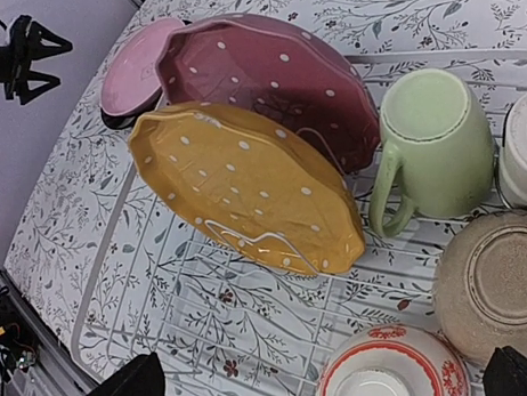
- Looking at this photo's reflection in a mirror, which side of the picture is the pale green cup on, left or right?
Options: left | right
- left
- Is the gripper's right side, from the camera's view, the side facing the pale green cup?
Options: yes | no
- yes
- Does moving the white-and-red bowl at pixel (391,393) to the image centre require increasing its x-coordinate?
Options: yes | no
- no
